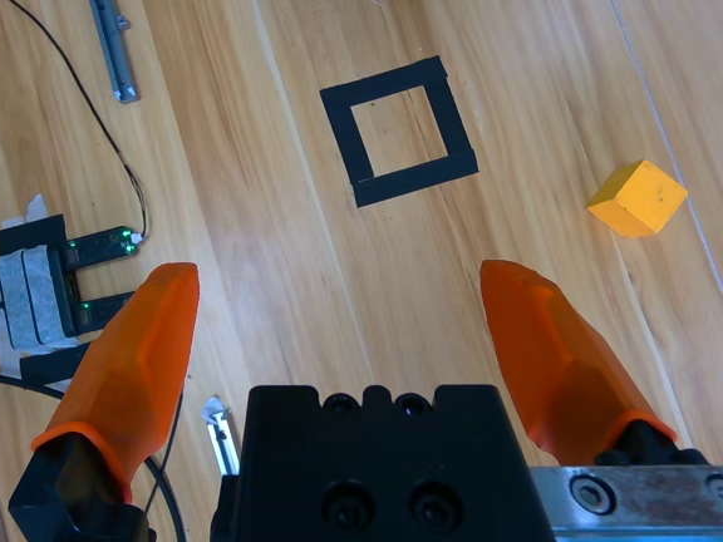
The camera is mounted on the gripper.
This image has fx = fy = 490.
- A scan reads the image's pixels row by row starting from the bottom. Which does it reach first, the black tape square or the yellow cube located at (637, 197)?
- the yellow cube
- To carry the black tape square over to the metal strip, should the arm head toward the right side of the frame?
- no
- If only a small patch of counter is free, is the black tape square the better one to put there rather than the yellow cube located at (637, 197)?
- no
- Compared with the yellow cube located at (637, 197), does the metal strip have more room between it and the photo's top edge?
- no
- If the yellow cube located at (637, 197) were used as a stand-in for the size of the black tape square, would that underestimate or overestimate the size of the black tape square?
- underestimate
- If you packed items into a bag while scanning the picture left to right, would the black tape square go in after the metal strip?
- yes
